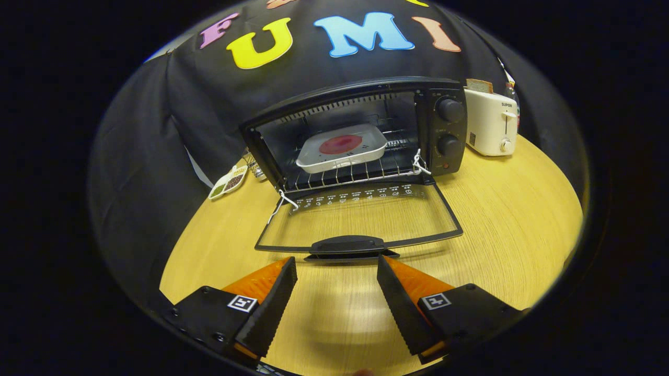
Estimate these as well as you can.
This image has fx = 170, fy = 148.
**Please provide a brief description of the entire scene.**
A black toaster oven stands open on a light wooden table, with a white tray bearing a red round shape inside it. A white appliance stands to its right, and two gripper jaws with orange parts extend from the bottom of the view. Large coloured letters appear on the dark cloth behind.

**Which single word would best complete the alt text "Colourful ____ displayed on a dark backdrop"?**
Letters

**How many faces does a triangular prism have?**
Five faces

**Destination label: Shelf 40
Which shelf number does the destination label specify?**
The destination label specifies shelf 40.

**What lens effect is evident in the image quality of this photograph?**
Strong fisheye distortion with black corners

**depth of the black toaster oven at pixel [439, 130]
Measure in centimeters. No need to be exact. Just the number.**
19

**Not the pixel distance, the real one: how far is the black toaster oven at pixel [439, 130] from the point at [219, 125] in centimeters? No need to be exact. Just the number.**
82

